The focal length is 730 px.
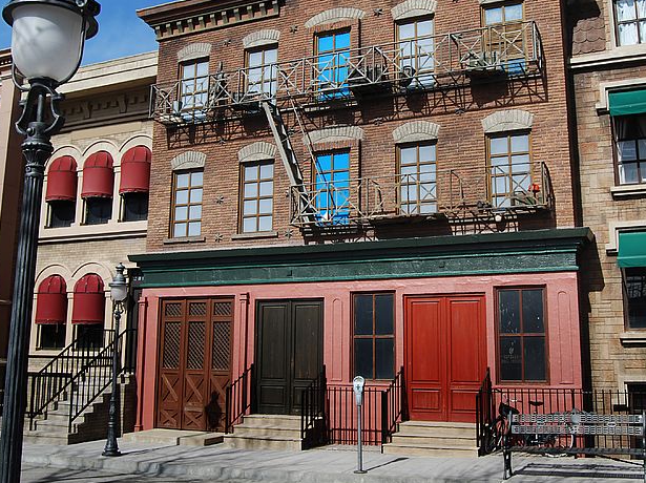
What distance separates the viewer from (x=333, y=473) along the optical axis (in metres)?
13.4

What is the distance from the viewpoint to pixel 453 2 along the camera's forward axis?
18.3m

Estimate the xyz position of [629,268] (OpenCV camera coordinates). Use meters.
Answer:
(6.94, 0.61, 16.25)

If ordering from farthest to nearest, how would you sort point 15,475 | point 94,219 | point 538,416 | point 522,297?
point 94,219, point 522,297, point 538,416, point 15,475

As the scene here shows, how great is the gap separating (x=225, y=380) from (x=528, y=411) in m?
7.79

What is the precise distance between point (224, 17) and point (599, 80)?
1069 centimetres

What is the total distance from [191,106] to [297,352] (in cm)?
793

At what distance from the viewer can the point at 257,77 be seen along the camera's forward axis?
68.1 ft

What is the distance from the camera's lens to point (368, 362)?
1761cm

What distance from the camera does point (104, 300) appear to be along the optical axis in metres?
22.8

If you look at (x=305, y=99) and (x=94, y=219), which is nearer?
(x=305, y=99)

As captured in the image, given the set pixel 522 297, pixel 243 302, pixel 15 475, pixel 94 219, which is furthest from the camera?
pixel 94 219

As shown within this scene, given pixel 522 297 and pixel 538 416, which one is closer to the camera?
pixel 538 416

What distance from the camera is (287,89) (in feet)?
65.1

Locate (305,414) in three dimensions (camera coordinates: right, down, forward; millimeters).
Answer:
(-407, 4003, 17057)

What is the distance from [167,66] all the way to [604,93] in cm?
1255

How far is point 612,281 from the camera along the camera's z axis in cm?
1629

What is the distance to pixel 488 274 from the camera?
16.5 metres

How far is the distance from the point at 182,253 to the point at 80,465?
247 inches

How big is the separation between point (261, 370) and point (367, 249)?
13.8ft

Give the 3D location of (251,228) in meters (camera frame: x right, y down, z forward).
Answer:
(-1.92, -0.36, 19.97)

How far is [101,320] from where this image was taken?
74.6 feet

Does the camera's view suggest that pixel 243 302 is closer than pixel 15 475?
No
